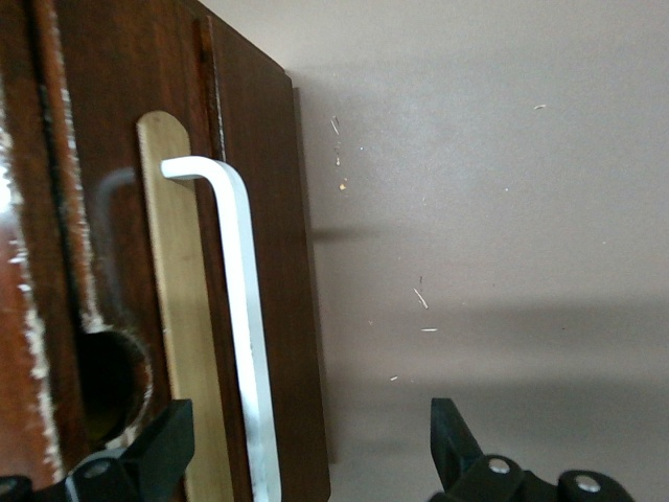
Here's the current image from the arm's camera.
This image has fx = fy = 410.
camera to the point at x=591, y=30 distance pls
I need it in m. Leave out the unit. 0.246
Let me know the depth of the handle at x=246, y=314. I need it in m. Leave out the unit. 0.164
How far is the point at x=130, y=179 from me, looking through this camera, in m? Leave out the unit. 0.151
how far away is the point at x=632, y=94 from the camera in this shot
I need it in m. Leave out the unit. 0.243
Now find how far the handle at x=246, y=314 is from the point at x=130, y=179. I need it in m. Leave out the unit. 0.068
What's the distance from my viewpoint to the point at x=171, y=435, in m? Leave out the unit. 0.132
